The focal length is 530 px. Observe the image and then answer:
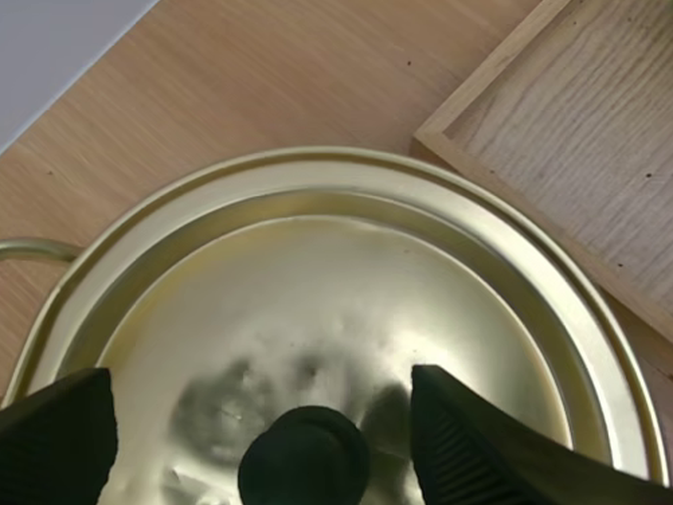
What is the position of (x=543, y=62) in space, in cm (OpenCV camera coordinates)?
(8.6, -7.9, 22.0)

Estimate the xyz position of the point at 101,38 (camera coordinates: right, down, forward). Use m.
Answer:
(-0.114, -0.104, 0.250)

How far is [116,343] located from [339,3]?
18.5 cm

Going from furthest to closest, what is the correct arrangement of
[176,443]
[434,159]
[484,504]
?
[434,159]
[176,443]
[484,504]

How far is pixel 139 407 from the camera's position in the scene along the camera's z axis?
139 mm

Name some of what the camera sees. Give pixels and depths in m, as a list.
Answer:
- black knob [304,472]: 0.105 m

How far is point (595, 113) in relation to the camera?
0.21 m

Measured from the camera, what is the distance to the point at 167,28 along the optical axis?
24.9cm

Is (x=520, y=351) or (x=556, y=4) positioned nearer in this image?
(x=520, y=351)

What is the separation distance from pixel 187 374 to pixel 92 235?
4.67 inches

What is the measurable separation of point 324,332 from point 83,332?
67 millimetres

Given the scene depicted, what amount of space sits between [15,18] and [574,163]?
10.83 inches

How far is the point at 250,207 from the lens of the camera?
0.15 metres

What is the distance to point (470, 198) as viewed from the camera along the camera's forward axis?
143 millimetres

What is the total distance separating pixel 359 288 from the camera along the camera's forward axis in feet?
0.47

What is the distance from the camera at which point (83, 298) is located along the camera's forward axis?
0.14m

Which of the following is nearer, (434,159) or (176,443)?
(176,443)

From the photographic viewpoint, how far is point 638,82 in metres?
0.21
